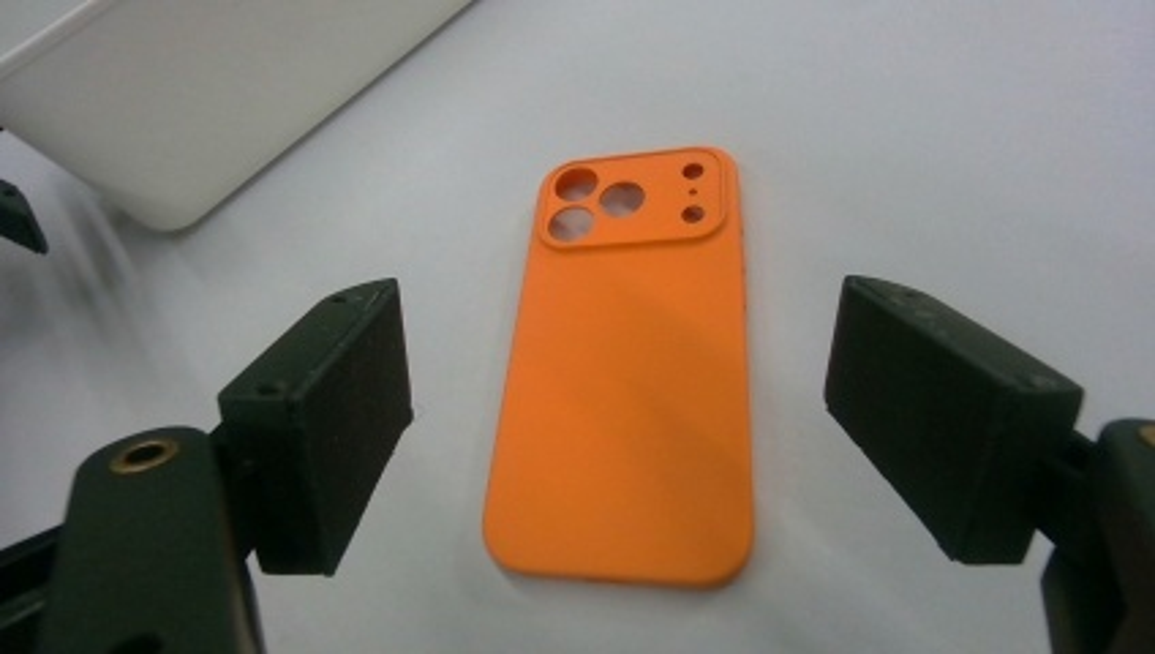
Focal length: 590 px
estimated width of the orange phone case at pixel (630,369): 73 mm.
